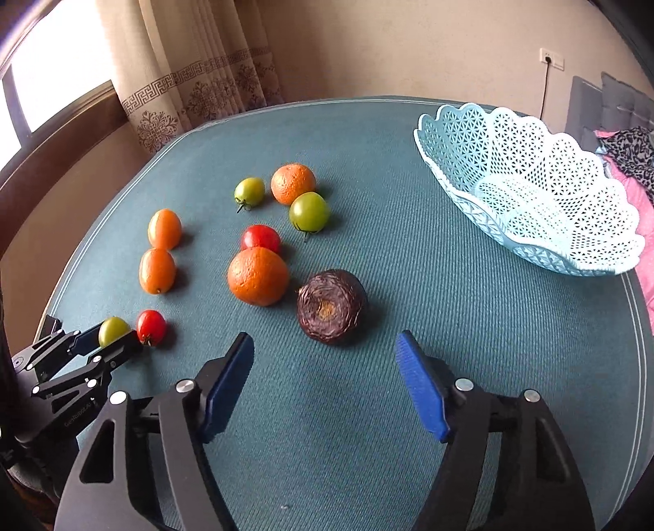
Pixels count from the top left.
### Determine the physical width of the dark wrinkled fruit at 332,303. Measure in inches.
About 1.4 in.

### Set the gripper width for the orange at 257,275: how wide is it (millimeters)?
Roughly 38 mm.

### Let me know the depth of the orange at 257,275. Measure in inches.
5.5 in.

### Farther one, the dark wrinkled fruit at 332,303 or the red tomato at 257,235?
The red tomato.

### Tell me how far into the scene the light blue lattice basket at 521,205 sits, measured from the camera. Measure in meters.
Approximately 0.166 m.

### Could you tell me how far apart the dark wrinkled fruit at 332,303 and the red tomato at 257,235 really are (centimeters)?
I get 8.0 cm.

